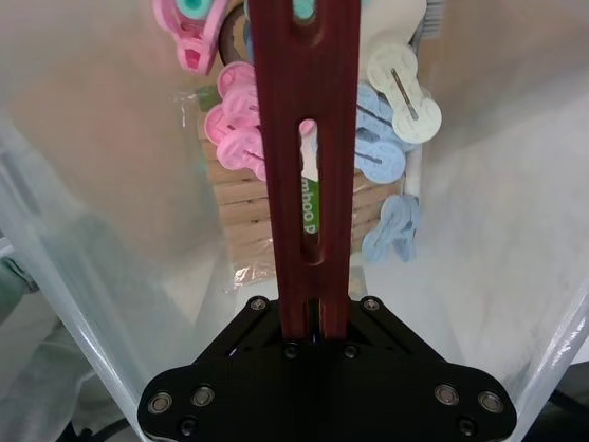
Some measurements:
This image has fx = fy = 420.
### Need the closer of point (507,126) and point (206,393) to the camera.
point (206,393)

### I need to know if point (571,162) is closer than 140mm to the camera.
no

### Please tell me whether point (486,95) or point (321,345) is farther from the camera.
point (486,95)

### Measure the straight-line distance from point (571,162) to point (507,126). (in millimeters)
55mm

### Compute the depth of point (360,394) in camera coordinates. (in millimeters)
111mm

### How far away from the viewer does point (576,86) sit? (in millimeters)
323mm

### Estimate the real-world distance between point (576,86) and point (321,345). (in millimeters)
320mm

